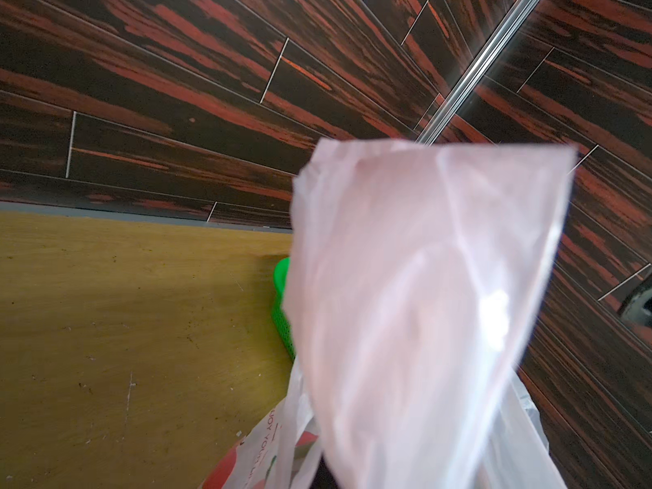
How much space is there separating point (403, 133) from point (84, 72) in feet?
2.127

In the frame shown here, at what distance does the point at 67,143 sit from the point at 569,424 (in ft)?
3.430

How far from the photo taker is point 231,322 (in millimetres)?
490

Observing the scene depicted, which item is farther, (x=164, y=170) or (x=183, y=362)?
(x=164, y=170)

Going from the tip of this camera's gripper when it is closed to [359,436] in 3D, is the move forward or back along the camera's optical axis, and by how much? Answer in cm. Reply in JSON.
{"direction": "back", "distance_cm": 2.0}

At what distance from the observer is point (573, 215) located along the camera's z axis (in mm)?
552

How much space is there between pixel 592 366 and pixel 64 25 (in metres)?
1.002

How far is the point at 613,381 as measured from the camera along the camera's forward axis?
496mm

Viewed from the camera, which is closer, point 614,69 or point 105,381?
point 105,381

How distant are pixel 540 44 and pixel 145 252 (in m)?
0.953

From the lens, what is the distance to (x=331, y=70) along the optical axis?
53.2 cm

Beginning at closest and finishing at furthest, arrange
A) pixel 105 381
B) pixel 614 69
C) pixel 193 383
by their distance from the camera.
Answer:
pixel 105 381, pixel 193 383, pixel 614 69

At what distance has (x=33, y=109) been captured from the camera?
400mm

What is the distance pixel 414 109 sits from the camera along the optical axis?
2.354 feet

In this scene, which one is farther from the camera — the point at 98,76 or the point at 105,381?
the point at 98,76

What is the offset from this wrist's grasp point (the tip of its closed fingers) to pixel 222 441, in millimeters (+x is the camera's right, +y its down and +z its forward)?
(-139, 182, 270)

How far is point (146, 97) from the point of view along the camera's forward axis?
438 millimetres

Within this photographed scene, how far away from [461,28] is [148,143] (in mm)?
690

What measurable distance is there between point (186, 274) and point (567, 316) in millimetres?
789

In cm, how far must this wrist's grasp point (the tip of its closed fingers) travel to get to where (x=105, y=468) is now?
35.1

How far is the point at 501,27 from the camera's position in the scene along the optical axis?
2.161 ft

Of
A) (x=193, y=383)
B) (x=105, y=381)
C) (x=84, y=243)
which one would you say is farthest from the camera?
(x=84, y=243)

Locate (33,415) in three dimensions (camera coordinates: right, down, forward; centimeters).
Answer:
(-28.9, 16.0, 30.8)

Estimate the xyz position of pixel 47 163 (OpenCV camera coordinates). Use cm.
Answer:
(-39.7, -10.9, 44.9)

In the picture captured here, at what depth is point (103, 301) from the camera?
0.416m

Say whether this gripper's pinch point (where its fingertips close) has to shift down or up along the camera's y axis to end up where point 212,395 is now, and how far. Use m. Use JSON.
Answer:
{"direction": "down", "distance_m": 0.143}

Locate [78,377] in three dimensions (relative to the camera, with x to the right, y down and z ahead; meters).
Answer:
(-0.278, 0.142, 0.345)
